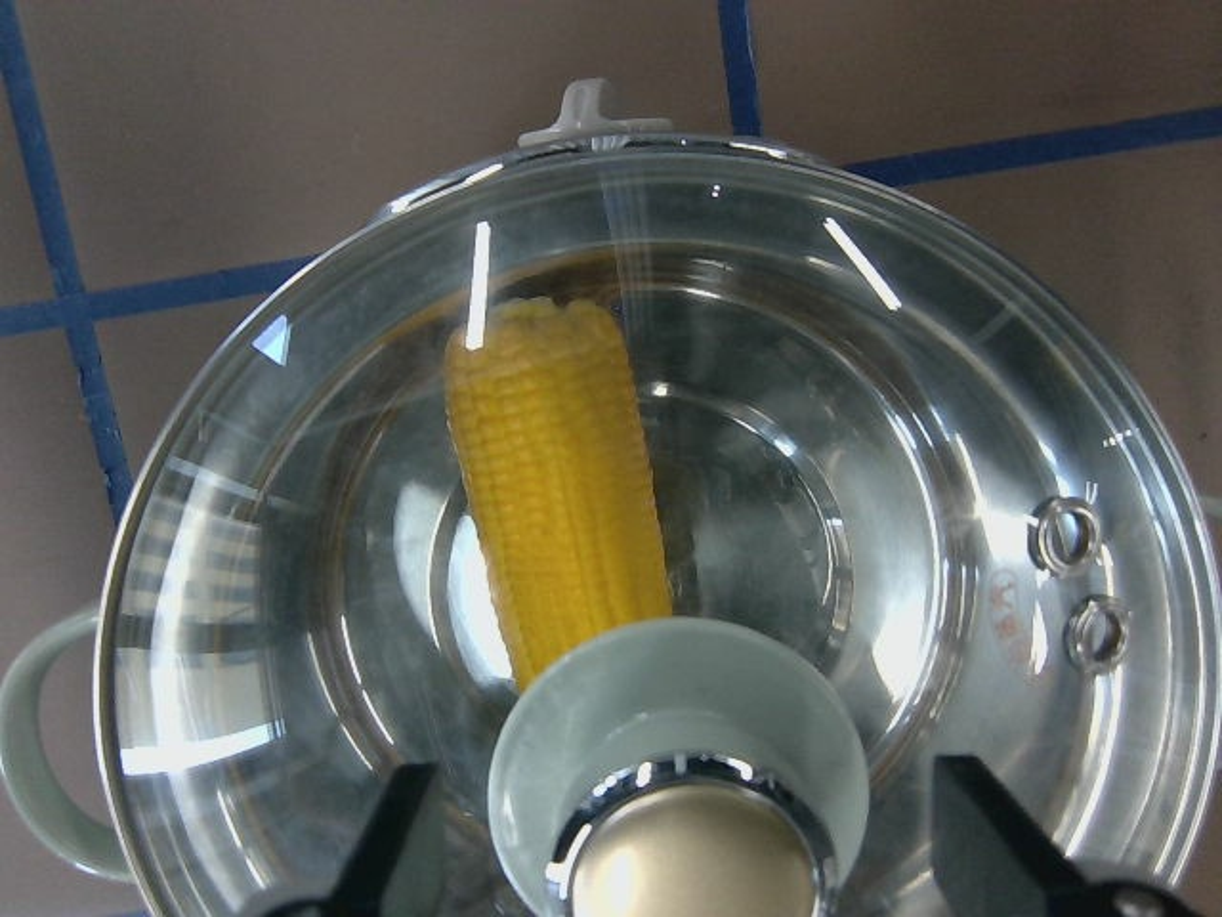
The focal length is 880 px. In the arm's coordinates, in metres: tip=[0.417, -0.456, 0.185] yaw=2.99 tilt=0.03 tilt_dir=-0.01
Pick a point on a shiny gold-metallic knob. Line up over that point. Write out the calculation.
Shiny gold-metallic knob: pixel (688, 872)
Going straight down, the gripper lands at: (682, 784)
Offset right in the image ≈ 0.001 m
Offset up in the image ≈ -0.007 m
Image right, in the arm's axes = (cos(yaw), sin(yaw)) = (cos(2.99), sin(2.99)) = (-0.989, 0.151)
Image up, in the arm's axes = (-sin(yaw), cos(yaw)) = (-0.151, -0.989)
Move = offset right × image right + offset up × image up = 0.001 × (-0.989, 0.151) + (-0.007) × (-0.151, -0.989) = (0.000, 0.007) m
Target = tip + move = (0.417, -0.456) + (0.000, 0.007) = (0.417, -0.449) m
Distance to move = √(0.000² + 0.007²) = 0.007 m
Lined up before the move (within 0.02 m)? 0.007 < 0.02, so yes
